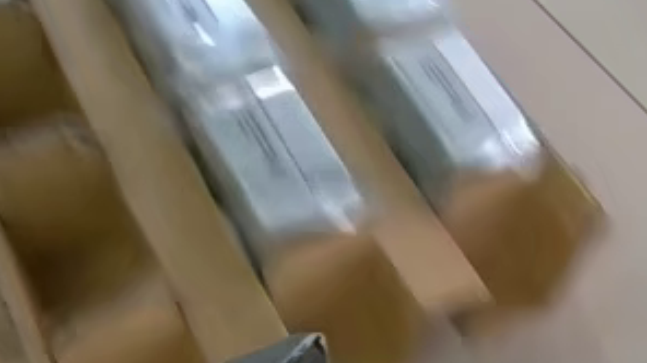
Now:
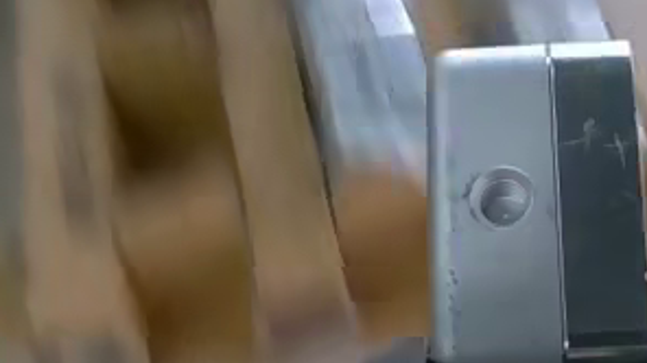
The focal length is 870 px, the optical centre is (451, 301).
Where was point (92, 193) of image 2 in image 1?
[20, 330]
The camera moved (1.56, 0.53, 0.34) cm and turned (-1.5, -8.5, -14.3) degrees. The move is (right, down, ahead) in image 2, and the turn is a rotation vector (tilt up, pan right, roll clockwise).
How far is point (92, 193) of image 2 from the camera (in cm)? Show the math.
Match in image 1: (20, 330)
Lens distortion: small
Without the rotation = (20, 330) rotated by (1.5, 8.5, 14.3) degrees = (178, 221)
Shift in x = 178 - 92 = 86 px
Pixels from centre = 178 - 451 = -273 px
Depth = (focal length * move right - pixels from centre * move ahead) / shift = (870 * 1.56 - (-273) * 0.34) / 86 = (1357.2 - (-92.82)) / 86 = 1450.02 / 86 = 16.9 cm
